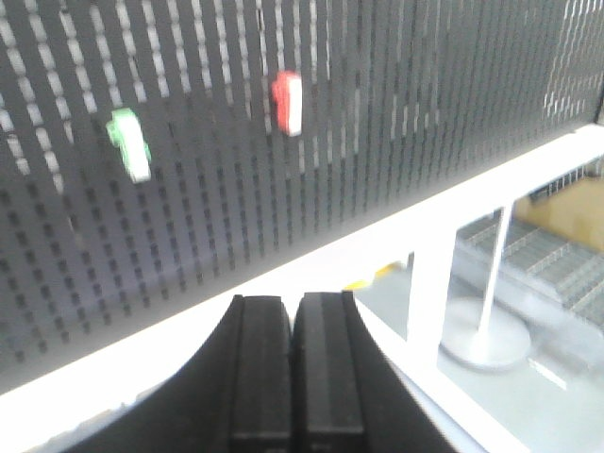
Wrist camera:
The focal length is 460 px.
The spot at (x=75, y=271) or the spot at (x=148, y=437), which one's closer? The spot at (x=148, y=437)
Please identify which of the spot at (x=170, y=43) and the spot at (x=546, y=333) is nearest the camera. The spot at (x=170, y=43)
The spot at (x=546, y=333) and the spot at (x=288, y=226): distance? Approx. 1300 millimeters
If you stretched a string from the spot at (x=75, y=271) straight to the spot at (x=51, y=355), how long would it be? Approx. 74 millimeters
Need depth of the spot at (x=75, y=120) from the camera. Approx. 294 millimeters
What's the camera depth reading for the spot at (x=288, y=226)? Approx. 438 millimeters
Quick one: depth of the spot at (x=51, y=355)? Approx. 355 millimeters
